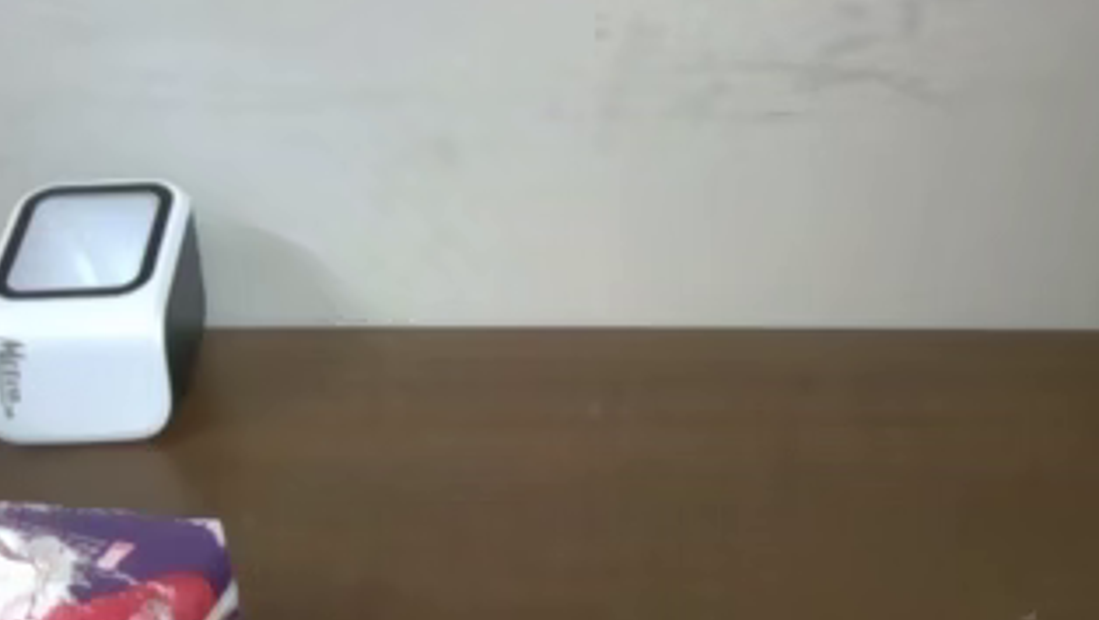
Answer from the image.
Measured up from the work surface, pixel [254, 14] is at seventeen centimetres.
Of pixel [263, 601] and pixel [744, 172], pixel [744, 172] is higher.
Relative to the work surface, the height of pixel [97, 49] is fifteen centimetres.
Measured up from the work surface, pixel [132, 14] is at seventeen centimetres.
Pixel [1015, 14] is sixteen centimetres above the work surface.
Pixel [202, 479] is zero centimetres above the work surface.
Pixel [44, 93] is thirteen centimetres above the work surface.
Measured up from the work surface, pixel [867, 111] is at twelve centimetres.
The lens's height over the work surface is twenty-five centimetres.
